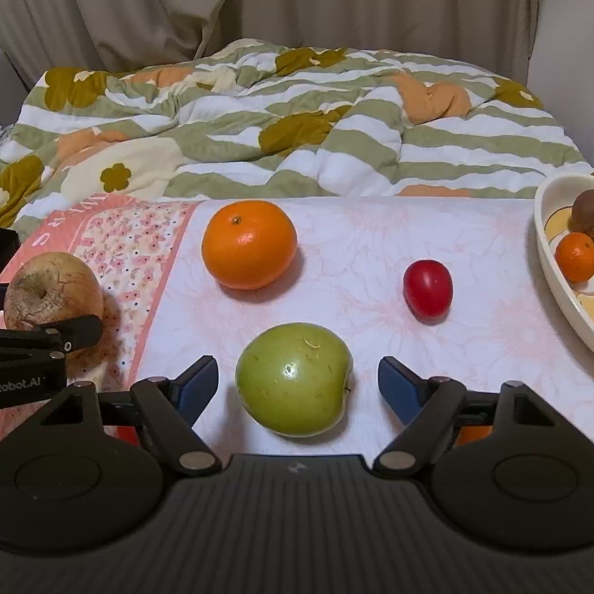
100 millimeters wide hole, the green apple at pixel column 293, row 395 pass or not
yes
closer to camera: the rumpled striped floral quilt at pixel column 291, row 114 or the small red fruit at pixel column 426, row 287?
small red fruit
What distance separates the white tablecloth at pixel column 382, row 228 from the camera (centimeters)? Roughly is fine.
24
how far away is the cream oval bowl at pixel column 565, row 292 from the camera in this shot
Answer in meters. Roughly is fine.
0.16
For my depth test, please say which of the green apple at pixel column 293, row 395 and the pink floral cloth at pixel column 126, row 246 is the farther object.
pink floral cloth
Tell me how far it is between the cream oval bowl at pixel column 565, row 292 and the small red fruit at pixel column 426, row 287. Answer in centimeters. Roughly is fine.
9
